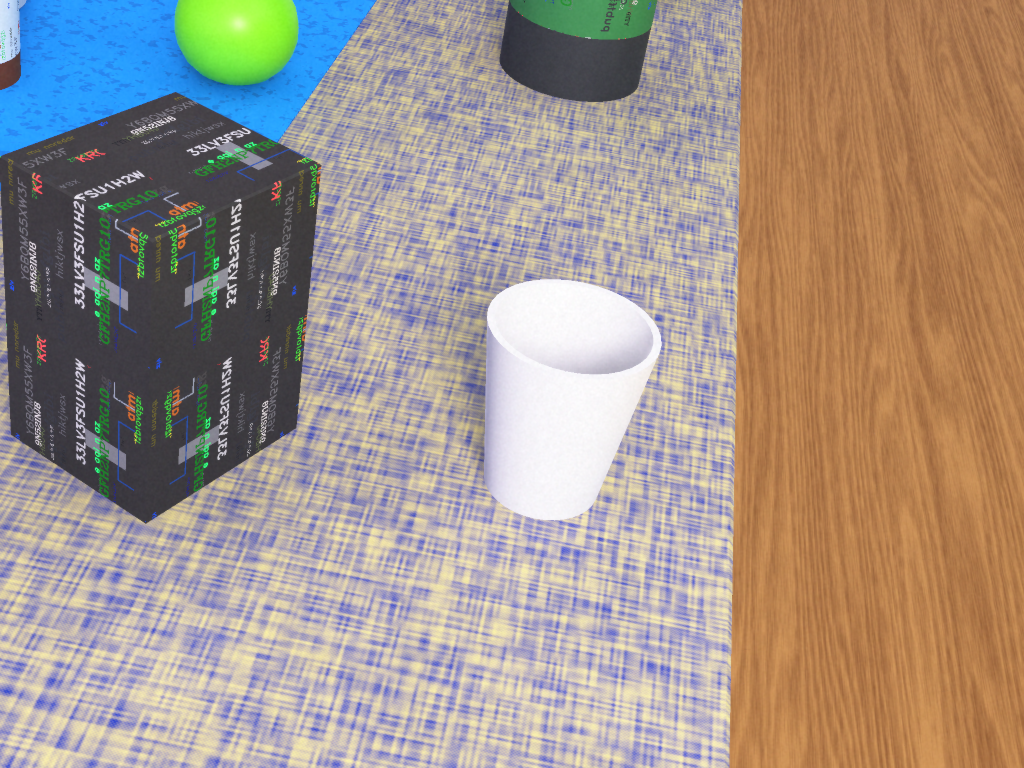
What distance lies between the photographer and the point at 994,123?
3.15 meters

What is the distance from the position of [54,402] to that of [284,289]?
93mm

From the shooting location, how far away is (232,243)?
1.696ft

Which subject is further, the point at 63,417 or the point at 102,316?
the point at 63,417

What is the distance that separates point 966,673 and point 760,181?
1.21 meters

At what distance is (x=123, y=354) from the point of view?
515 mm

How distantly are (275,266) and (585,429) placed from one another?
5.00 inches

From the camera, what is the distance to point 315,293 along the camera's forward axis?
69.1cm

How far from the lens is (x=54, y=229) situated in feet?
1.67

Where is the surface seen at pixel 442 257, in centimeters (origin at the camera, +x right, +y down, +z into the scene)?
(-3.4, -6.1, 73.5)

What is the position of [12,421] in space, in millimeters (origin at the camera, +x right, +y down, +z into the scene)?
(-189, 14, 573)

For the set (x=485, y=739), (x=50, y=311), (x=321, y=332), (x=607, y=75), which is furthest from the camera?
(x=607, y=75)

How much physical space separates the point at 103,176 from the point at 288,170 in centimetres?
6.3

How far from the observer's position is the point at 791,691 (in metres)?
1.72

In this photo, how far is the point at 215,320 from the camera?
52.9 cm

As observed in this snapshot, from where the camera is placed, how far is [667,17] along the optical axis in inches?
40.94

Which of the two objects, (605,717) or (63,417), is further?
(63,417)
